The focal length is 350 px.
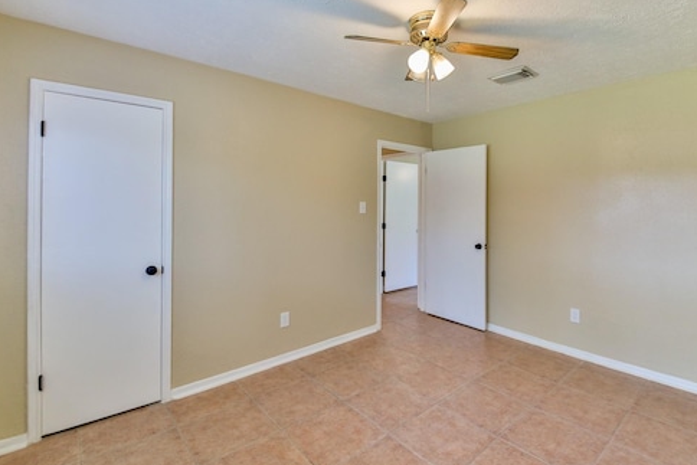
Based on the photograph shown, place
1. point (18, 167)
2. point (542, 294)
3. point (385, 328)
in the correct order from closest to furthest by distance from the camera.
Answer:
1. point (18, 167)
2. point (542, 294)
3. point (385, 328)

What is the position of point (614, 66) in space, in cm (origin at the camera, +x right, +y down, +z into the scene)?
(194, -121, 227)

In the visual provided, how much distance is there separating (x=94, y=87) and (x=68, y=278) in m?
1.16

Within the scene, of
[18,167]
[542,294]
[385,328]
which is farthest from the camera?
[385,328]

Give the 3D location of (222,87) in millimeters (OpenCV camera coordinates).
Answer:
(-937, -1116, 2692)

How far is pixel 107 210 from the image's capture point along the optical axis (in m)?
2.33

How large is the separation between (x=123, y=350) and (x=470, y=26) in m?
2.92

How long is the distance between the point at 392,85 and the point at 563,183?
180cm

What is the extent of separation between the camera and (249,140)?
2.85 meters

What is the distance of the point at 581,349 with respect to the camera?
118 inches

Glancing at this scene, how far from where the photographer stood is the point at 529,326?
3.36 metres

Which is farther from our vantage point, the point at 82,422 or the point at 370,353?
the point at 370,353

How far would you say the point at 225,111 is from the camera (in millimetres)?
2722

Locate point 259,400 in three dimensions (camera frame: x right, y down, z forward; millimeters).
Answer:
(-589, 1154, 2599)

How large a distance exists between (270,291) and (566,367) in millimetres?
2566

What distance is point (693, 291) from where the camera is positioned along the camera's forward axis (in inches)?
92.4

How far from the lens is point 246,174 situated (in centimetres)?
286

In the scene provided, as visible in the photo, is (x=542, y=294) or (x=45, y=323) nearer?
(x=45, y=323)

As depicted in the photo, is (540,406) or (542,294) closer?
(540,406)

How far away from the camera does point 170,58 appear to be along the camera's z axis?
8.13 feet

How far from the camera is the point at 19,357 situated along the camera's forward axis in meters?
2.20

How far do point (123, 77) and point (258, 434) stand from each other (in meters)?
2.38

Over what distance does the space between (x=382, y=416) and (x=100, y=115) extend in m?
2.58
